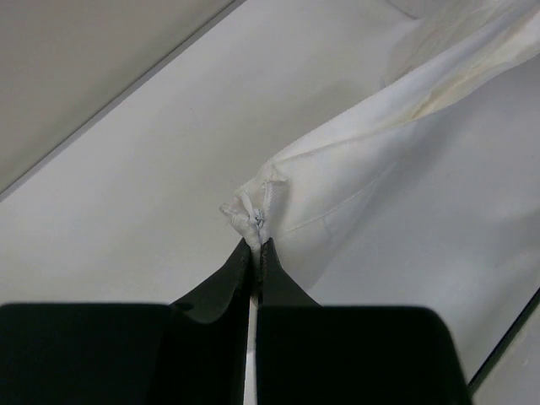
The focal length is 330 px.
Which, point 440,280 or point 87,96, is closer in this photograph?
point 440,280

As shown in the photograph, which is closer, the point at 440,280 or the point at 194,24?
the point at 440,280

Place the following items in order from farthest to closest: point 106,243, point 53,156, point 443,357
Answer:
point 53,156 → point 106,243 → point 443,357

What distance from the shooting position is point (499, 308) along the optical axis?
468 millimetres

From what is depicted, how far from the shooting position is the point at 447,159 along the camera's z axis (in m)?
0.54

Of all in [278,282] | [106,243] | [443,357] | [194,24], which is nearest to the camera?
[443,357]

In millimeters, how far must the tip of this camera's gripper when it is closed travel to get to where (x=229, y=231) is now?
374

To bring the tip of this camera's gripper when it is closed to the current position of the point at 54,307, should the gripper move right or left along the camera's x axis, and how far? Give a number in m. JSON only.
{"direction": "left", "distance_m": 0.017}

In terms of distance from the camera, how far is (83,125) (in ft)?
1.94

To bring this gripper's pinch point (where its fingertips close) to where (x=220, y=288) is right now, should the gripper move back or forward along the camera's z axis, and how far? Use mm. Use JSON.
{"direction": "back", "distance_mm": 61}

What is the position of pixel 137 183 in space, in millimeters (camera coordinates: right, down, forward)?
(-220, -37, 550)

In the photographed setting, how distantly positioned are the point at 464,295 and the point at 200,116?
507mm

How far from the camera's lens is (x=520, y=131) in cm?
54.6

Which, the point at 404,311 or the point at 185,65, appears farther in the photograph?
the point at 185,65

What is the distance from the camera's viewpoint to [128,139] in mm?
576

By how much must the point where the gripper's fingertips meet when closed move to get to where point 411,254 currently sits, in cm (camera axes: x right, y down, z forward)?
(21.7, 5.6, 34.4)

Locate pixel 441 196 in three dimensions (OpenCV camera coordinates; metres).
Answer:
(0.270, -0.015, 0.518)

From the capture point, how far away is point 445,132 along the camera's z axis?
1.808 ft

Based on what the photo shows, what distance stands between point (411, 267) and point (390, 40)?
1.374 feet

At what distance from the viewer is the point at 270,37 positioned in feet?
2.07

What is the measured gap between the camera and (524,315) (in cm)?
46.5

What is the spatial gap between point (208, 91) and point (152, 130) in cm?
12.3

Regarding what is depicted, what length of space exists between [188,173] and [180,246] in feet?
0.40

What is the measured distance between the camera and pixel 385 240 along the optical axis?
501 millimetres

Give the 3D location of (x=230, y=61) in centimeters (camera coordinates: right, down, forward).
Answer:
(-7.3, -27.0, 61.7)

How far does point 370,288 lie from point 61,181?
532 mm

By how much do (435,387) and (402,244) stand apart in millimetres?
507
